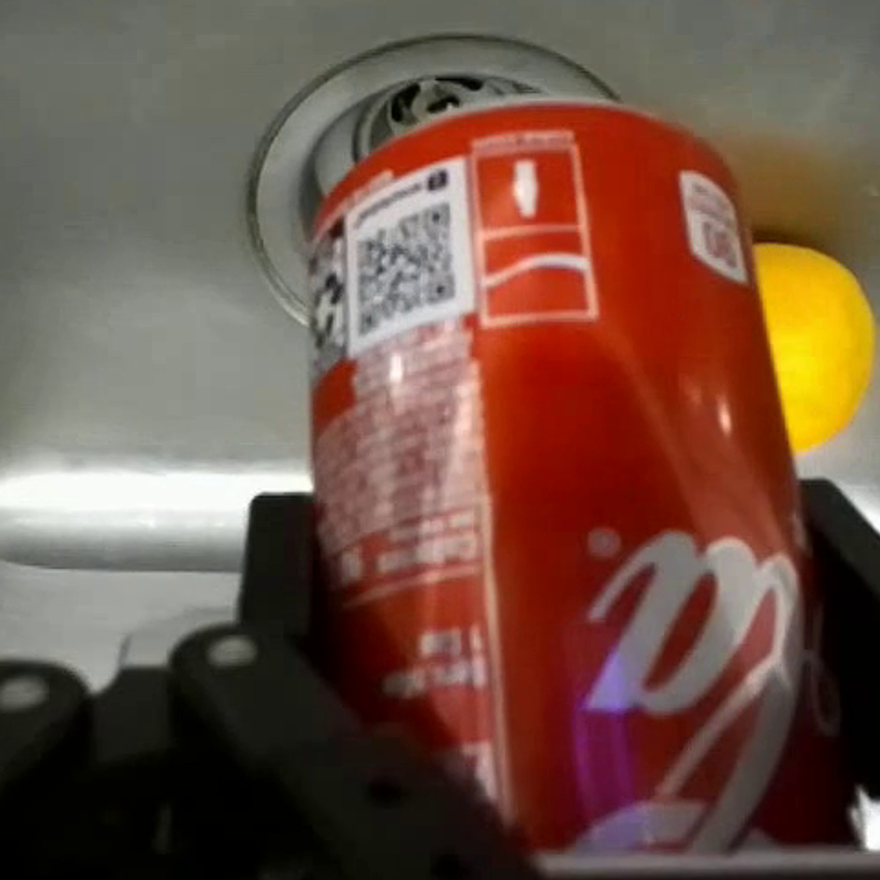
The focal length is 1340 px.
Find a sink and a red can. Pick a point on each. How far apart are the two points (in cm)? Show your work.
Sink: pixel (28, 176), depth ≈ 36.7 cm
Red can: pixel (575, 357), depth ≈ 13.7 cm
Gap in the image plane ≈ 11.9 cm
Depth gap = 36.7 − 13.7 = 23.0 cm
Straight-line distance = √(gap in the image plane² + depth gap²) = √(11.9² + 23.0²) = 25.9 cm
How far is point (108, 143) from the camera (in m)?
0.36
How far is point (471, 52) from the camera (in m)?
0.34
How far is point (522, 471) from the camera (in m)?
0.13
